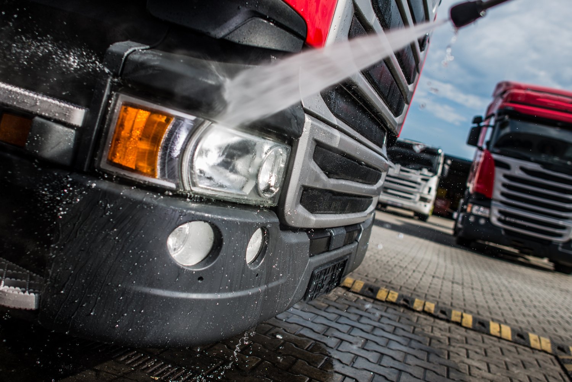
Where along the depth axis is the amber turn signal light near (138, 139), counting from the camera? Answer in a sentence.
The distance between the camera and the amber turn signal light near (138, 139) comes out to 1.47 m.
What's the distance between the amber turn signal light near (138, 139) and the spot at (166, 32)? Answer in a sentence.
The direct distance between the amber turn signal light near (138, 139) and the spot at (166, 32) works out to 0.32 m.
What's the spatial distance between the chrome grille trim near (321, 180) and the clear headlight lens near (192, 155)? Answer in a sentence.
The estimated distance from the clear headlight lens near (192, 155) to the chrome grille trim near (321, 180) is 0.66 m.
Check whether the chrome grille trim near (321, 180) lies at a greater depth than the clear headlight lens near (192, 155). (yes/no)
yes
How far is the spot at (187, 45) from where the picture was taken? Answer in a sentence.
The distance between the camera and the spot at (187, 45) comes out to 1.44 m.
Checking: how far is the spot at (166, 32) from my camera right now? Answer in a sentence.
In this image, the depth of the spot at (166, 32) is roughly 1.45 m.
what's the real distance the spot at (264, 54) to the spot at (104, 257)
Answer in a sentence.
Taking depth into account, the spot at (264, 54) and the spot at (104, 257) are 0.77 m apart.
